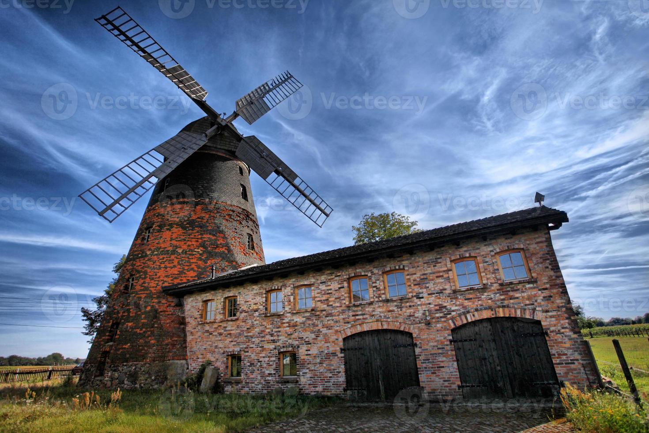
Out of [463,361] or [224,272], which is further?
[224,272]

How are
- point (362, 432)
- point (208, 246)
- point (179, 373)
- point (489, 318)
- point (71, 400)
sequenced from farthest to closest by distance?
point (208, 246), point (179, 373), point (71, 400), point (489, 318), point (362, 432)

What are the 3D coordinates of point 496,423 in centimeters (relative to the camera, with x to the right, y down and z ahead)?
(390, 466, 695)

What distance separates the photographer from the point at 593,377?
7.72 metres

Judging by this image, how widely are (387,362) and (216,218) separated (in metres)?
11.4

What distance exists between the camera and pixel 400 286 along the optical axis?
1063cm

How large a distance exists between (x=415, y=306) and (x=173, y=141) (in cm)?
1564

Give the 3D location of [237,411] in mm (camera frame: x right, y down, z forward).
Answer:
(-2502, 5594, 8820)

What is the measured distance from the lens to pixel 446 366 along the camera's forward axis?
30.4 ft

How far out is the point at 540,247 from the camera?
904cm

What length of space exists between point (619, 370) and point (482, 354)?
32.0 ft

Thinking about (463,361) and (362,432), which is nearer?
(362,432)

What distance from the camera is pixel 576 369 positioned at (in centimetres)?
794

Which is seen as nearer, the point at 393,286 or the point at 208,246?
the point at 393,286

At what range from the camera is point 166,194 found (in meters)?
17.0

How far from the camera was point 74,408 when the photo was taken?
29.1ft

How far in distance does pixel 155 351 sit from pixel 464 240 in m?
13.5

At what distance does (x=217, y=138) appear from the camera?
1881 cm

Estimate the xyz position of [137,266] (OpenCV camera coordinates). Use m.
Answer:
(-9.30, 2.50, 15.33)

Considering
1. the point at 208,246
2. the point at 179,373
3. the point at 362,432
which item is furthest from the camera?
the point at 208,246

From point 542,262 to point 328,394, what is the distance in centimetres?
803

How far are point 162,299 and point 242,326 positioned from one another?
4569 millimetres

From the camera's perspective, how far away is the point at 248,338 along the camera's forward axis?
12.7m
